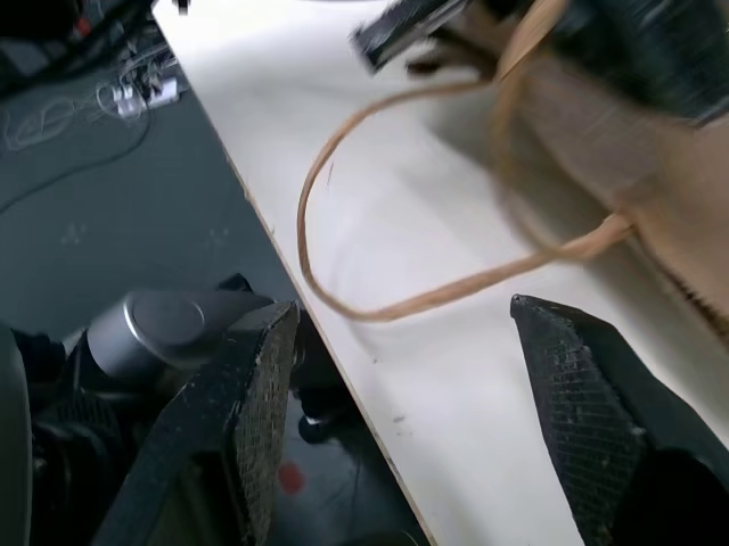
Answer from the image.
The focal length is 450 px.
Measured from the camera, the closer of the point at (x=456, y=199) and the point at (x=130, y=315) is the point at (x=456, y=199).
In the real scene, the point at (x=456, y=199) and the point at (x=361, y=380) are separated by 9cm, point to point.
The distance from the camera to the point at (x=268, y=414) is 8cm.
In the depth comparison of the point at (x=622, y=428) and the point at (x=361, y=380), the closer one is the point at (x=622, y=428).
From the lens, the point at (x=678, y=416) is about 6cm away.
